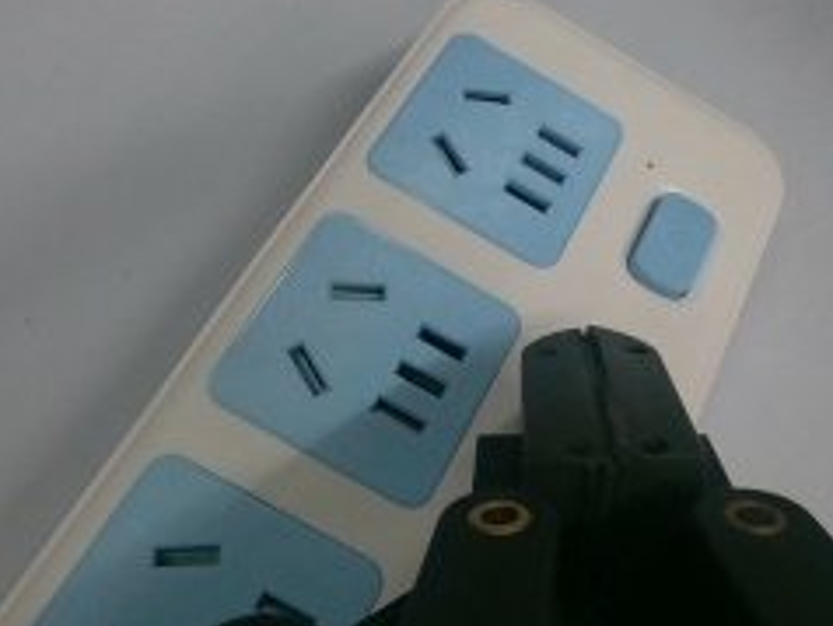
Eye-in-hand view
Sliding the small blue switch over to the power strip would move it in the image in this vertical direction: down.
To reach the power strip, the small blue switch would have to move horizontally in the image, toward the left.
